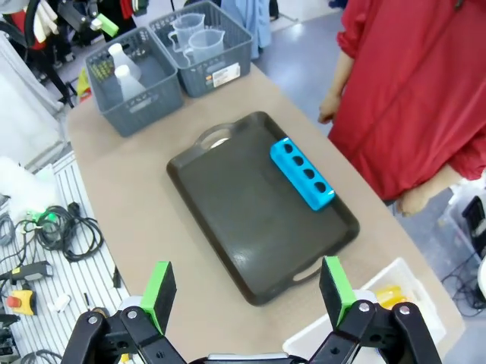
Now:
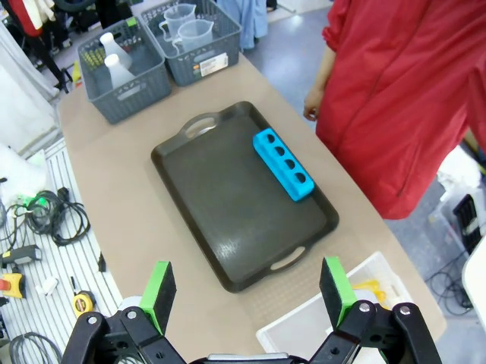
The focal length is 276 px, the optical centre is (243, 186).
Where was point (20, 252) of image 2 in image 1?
[30, 269]
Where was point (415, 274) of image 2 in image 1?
[435, 279]
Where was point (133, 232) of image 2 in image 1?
[150, 247]
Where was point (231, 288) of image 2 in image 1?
[254, 301]
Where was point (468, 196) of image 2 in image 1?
[476, 197]
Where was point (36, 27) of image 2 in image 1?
[40, 41]
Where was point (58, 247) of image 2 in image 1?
[69, 263]
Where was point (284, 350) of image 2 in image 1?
hidden
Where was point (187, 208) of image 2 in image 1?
[205, 222]
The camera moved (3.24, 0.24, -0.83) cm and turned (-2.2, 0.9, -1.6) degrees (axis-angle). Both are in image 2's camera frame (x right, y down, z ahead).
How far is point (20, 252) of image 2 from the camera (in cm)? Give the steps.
Same point in image 1: (30, 269)
Lens distortion: too large to triangulate
Depth by eye ≈ 66.3 cm
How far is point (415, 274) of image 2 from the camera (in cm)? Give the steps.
Same point in image 1: (435, 279)
Lens distortion: too large to triangulate
Depth by eye ≈ 53.0 cm
